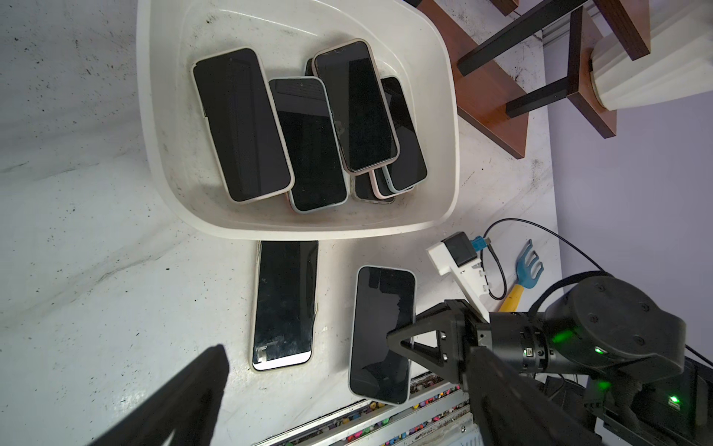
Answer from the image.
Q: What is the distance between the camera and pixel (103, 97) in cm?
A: roughly 23.9 cm
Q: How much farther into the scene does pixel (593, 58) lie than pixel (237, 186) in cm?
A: roughly 11.8 cm
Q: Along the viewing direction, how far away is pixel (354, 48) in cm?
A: roughly 32.1 cm
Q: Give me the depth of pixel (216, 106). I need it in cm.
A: roughly 26.4 cm
